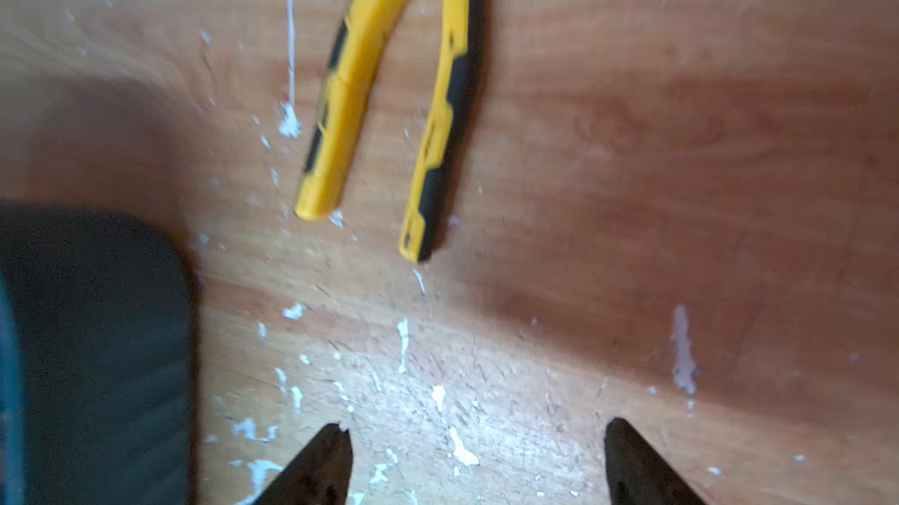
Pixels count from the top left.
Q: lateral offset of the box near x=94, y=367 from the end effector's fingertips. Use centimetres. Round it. left: 13 centimetres
